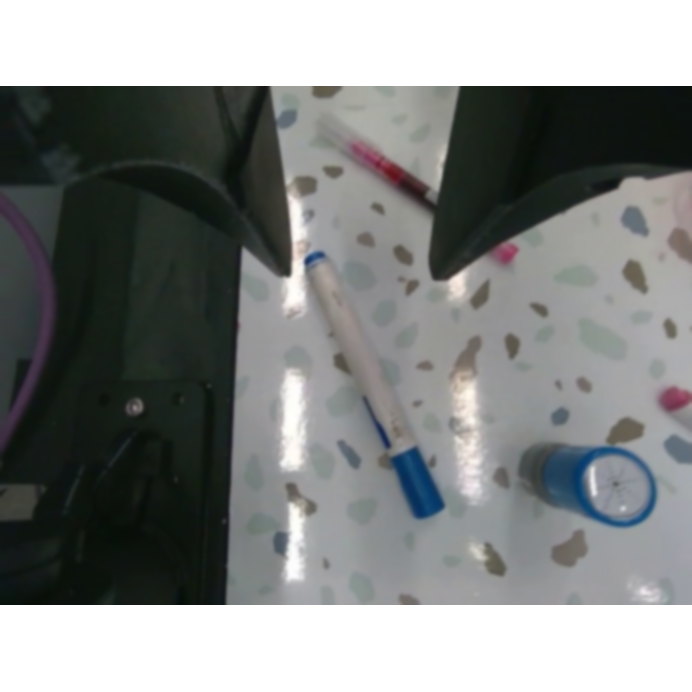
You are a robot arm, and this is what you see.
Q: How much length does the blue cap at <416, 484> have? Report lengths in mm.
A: about 31 mm
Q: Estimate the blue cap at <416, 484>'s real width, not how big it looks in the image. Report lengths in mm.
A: about 15 mm
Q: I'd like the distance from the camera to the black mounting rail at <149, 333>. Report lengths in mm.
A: about 235 mm
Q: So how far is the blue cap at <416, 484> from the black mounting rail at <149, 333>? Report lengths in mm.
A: about 164 mm
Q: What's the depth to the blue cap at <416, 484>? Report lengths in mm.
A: about 197 mm
